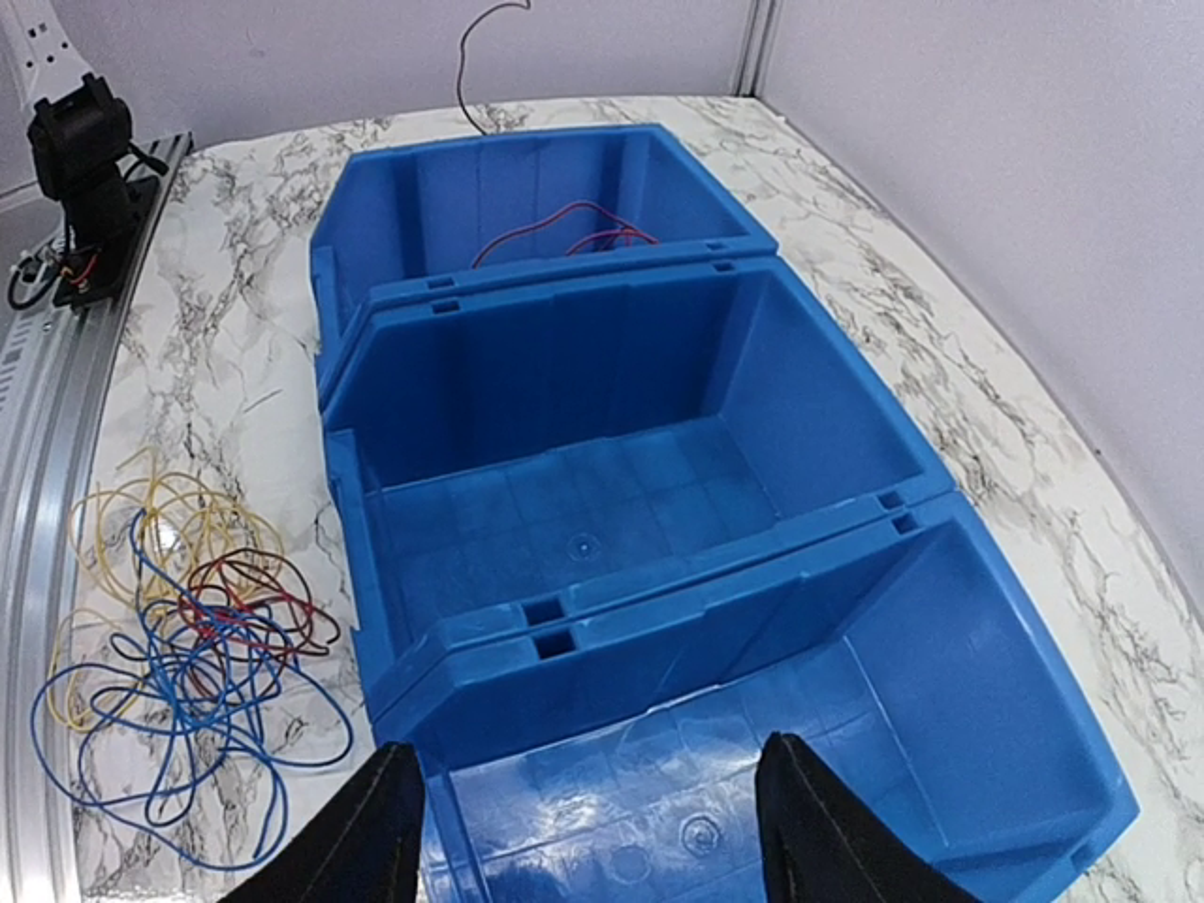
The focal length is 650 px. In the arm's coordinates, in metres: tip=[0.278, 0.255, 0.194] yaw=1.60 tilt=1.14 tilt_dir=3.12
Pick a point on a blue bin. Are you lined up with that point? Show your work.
Blue bin: at (411, 215)
Going straight down, the gripper lands at: (542, 846)
Offset right in the picture ≈ -0.098 m
Offset up in the picture ≈ 0.334 m
Picture right, in the arm's axes = (cos(yaw), sin(yaw)) = (cos(1.60), sin(1.60)) = (-0.029, 1.000)
Picture up, in the arm's axes = (-sin(yaw), cos(yaw)) = (-1.000, -0.029)
Move = offset right × picture right + offset up × picture up = -0.098 × (-0.029, 1.000) + 0.334 × (-1.000, -0.029) = (-0.331, -0.108) m
New position = tip + move = (0.278, 0.255) + (-0.331, -0.108) = (-0.053, 0.147) m
Distance to move = √((-0.331)² + (-0.108)²) = 0.348 m
Lined up (within 0.02 m)? 0.348 ≥ 0.02, so no
